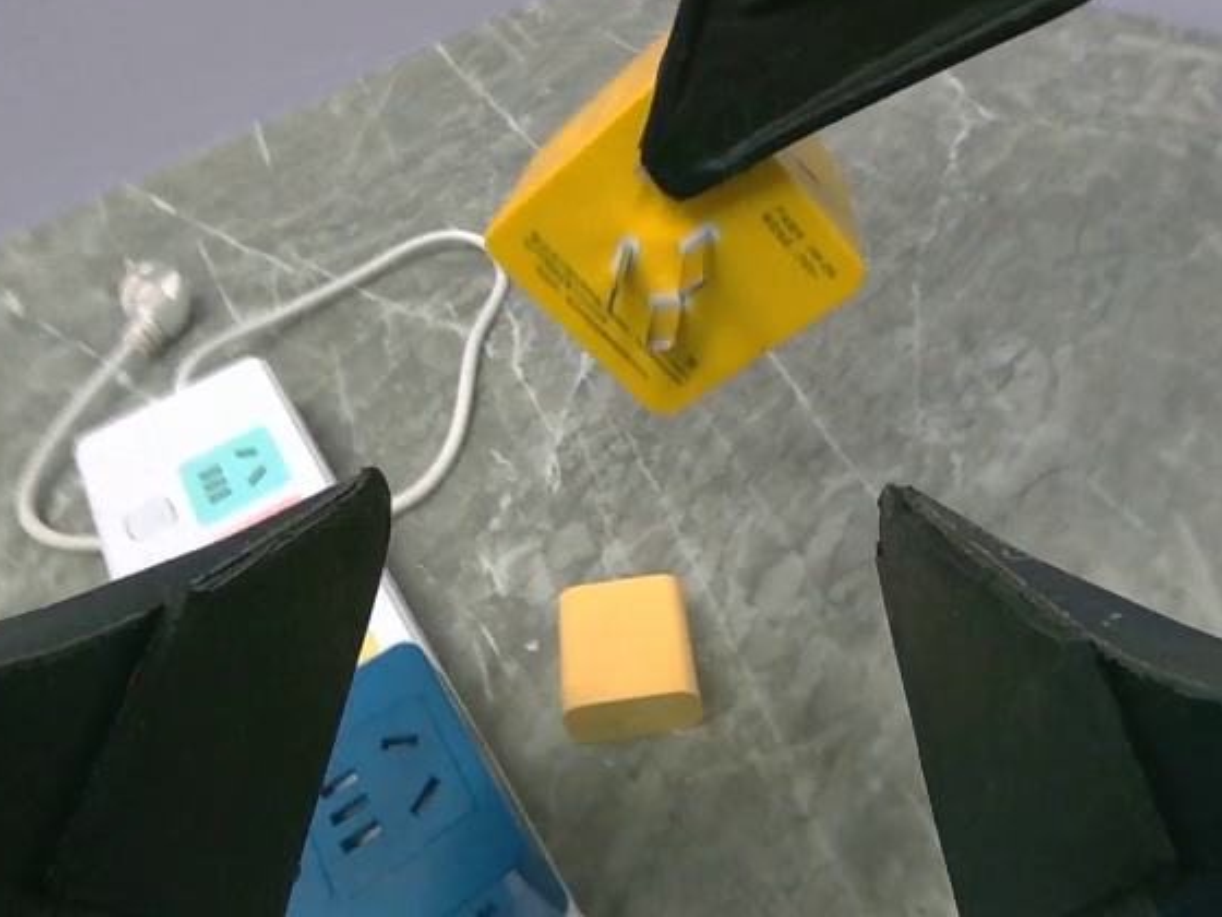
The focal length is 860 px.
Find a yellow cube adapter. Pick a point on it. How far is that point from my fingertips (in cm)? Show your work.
Where the fingertips would meet: at (630, 500), depth ≈ 14.9 cm
Yellow cube adapter: at (627, 645), depth ≈ 26.4 cm
Ahead = object depth - fingertip depth = 26.4 - 14.9 = 11.5 cm
Right of the fingertips ≈ -0.6 cm
Down from the fingertips ≈ 5.9 cm
Distance = √(ahead² + right² + down²) = √(11.5² + (-0.6)² + 5.9²) = 12.9 cm
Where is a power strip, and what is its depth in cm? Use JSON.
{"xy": [210, 459], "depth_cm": 32.0}
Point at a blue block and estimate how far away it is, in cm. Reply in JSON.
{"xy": [417, 835], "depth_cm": 17.1}
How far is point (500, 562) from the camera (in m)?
0.32
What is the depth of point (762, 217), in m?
0.17
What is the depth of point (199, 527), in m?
0.30
